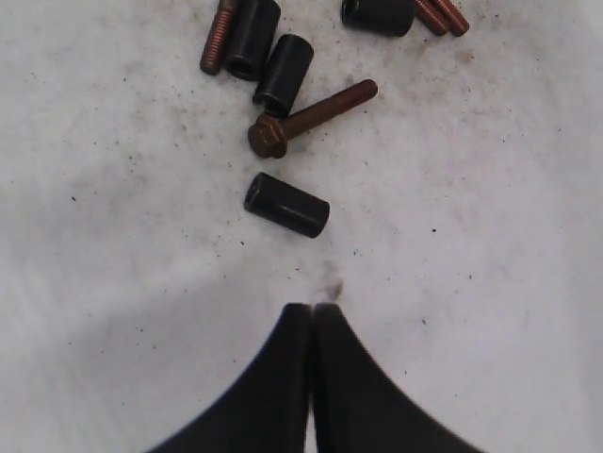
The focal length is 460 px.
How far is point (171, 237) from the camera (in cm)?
18.7
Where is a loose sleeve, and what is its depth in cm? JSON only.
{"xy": [286, 205], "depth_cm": 19.4}
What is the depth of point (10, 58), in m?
0.177
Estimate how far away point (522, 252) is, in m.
0.261
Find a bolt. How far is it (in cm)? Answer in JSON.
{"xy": [312, 118], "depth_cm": 21.2}
